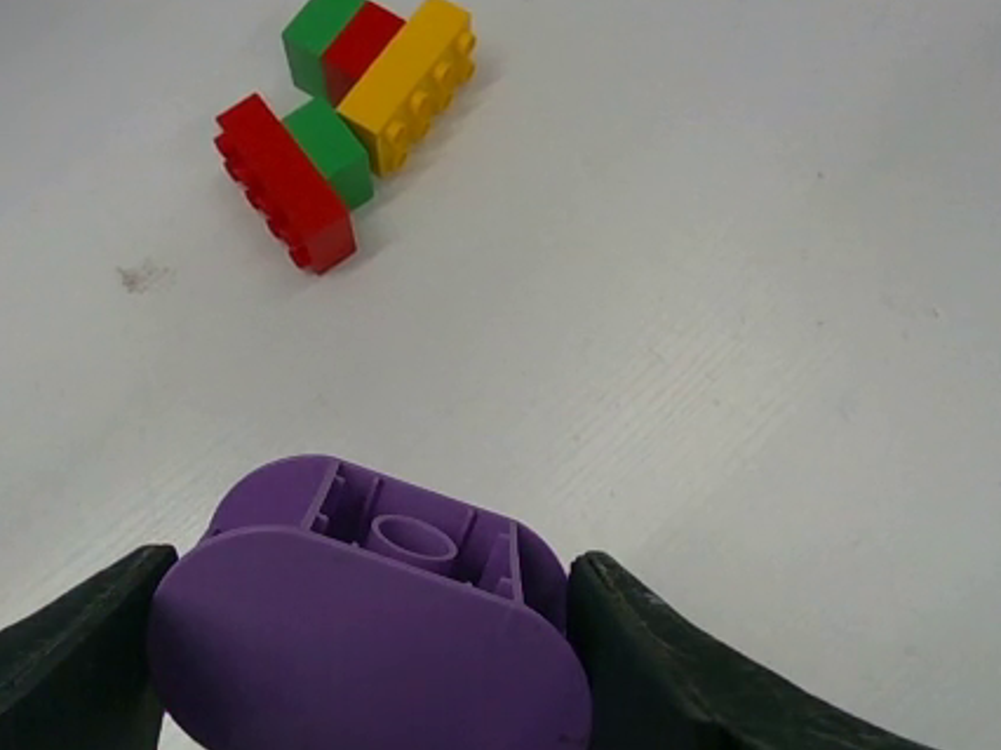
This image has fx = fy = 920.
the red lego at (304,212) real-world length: 69 millimetres
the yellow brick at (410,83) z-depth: 341 millimetres
